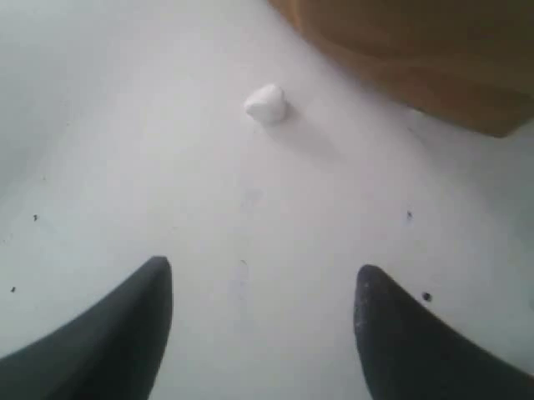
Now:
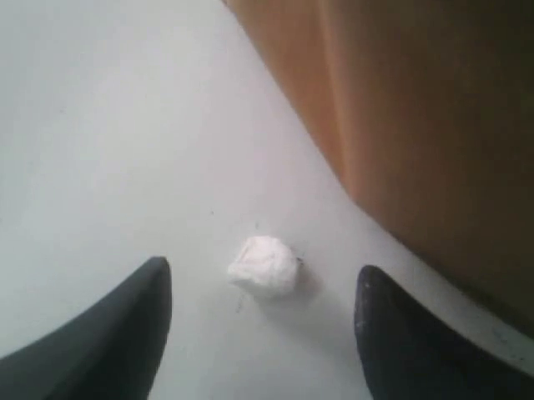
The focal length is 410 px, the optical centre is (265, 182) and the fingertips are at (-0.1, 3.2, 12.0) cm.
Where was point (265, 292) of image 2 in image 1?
[268, 119]
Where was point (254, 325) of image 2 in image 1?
[263, 139]
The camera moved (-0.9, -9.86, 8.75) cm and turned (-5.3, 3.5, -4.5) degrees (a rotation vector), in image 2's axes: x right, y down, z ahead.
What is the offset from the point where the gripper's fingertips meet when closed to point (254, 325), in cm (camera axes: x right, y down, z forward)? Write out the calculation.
In image 1: (263, 139)
Lens distortion: small
With the camera's turn undone = (263, 139) rotated by (5.3, -3.5, 4.5) degrees = (243, 99)
Disparity in y = 99 - 325 = -226 px
Pixels from centre = 99 - 182 = -83 px
Depth = (focal length * move down - pixels from centre * move ahead) / disparity = (410 * (-9.86) - (-83) * 8.75) / (-226) = (-4042.6 - (-726.25)) / (-226) = -3316.35 / (-226) = 14.7 cm
Right of the camera = (x - centre x) * depth / focal length = (254 - 265) * 14.7 / 410 = -0.4 cm
Down from the camera = (y - centre y) * depth / focal length = (325 - 182) * 14.7 / 410 = 5.1 cm
Offset = (right, down, depth) - fingertips = (-0.4, 5.1, 14.7) - (-0.1, 3.2, 12.0) = (-0.3, 1.9, 2.7) cm
Would closing now pinch that exact spot? no
